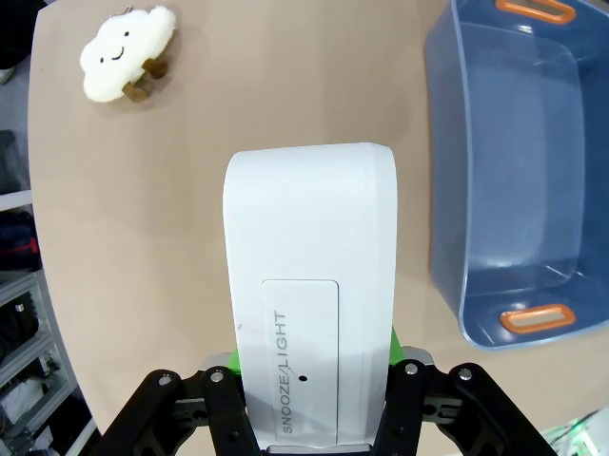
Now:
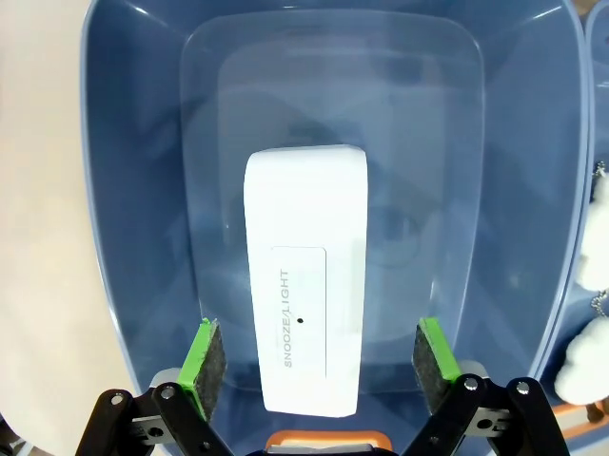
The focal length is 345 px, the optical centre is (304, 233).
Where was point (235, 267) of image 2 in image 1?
hidden
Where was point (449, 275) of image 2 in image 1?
[574, 196]
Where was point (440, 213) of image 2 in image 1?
[567, 155]
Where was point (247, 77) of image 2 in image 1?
[470, 64]
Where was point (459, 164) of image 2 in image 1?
[573, 127]
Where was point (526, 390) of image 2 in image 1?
on the gripper
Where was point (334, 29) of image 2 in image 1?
[510, 44]
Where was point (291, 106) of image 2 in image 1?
[495, 86]
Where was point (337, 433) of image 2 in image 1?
[537, 307]
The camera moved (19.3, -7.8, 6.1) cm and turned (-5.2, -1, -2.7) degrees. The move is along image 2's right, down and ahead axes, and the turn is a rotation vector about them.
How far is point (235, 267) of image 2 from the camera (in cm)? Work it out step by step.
Match in image 1: hidden, so can't triangulate
Estimated depth ≈ 21.8 cm
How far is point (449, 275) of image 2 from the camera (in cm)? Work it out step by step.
Match in image 1: (574, 196)
Lens distortion: too large to triangulate
Estimated depth ≈ 21.1 cm
